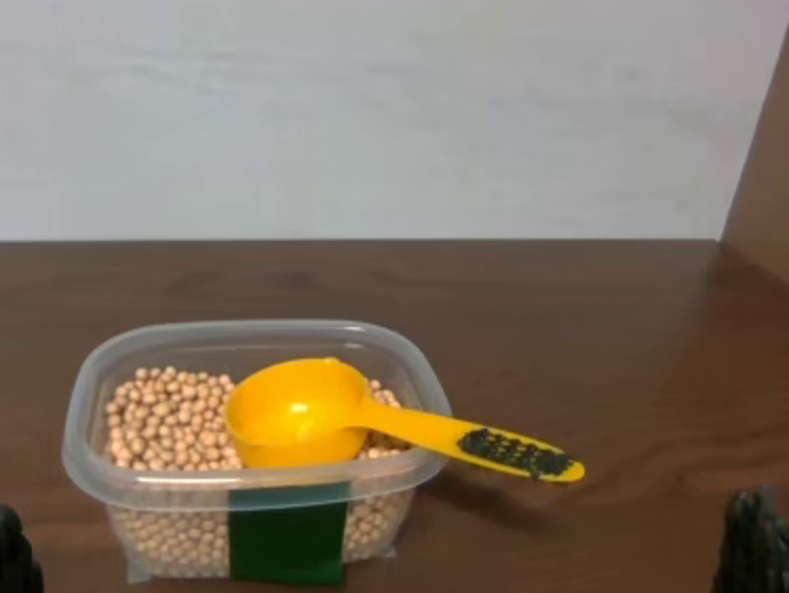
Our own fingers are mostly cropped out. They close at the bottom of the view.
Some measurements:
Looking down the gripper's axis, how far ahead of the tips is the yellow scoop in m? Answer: 0.184 metres
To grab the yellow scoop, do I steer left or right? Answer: left
